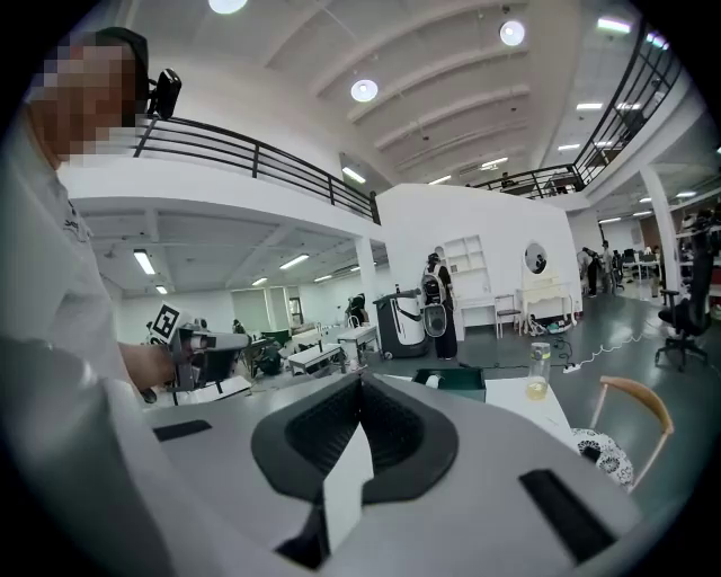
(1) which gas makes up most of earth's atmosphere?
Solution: Nitrogen
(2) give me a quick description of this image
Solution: A fisheye view of a large white indoor workspace with a mezzanine railing, desks, chairs and several people, with a grey and black gripper in the foreground and a person with a blurred face at the left.
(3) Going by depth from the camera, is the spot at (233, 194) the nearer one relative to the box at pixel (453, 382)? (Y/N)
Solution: N.
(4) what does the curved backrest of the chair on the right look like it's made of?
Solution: It looks like light-coloured wood.
